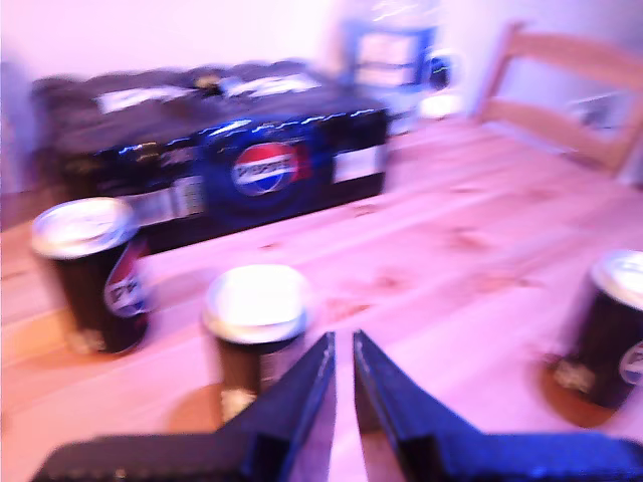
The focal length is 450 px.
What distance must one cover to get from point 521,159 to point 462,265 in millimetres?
336

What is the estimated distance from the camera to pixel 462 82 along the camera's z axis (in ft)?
3.392

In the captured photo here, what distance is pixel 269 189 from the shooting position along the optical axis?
1.699 ft

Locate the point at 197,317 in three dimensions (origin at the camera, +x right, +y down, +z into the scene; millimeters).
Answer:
(-115, 63, 399)

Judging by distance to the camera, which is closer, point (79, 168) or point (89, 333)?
point (89, 333)

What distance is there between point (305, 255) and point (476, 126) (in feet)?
1.703

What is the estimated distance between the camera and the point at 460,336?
1.334 feet

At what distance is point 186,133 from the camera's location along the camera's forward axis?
0.439 m

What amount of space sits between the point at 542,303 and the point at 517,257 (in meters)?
0.075

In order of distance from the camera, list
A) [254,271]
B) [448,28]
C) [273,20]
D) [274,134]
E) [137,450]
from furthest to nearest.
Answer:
[448,28] > [273,20] > [274,134] > [254,271] > [137,450]

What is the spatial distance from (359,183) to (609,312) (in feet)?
1.129

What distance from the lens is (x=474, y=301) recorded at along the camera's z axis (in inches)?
17.58

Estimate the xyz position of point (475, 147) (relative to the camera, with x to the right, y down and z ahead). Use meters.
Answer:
(0.246, -0.166, 0.760)

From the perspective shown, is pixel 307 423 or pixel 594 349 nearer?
pixel 307 423

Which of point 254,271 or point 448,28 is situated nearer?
point 254,271

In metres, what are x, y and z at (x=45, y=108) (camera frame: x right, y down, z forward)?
(-0.287, -0.140, 0.464)

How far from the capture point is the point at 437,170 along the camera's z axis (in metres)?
0.680

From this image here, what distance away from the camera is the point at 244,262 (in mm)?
467

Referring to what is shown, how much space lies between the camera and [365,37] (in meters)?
0.714

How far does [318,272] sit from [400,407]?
0.377 meters

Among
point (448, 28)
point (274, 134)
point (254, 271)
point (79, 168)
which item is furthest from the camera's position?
point (448, 28)

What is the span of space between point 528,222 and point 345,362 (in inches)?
13.35

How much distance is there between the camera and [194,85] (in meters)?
0.543
